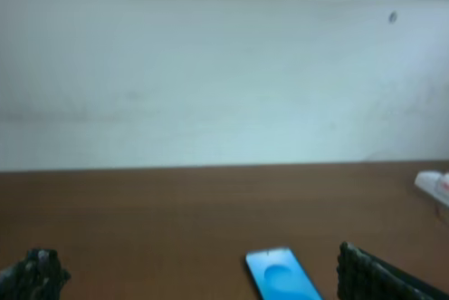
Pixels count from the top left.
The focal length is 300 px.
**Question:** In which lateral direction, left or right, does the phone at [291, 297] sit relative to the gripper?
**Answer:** right

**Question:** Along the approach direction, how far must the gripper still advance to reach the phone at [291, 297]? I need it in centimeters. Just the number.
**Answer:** 19

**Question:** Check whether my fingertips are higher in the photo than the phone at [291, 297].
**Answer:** yes

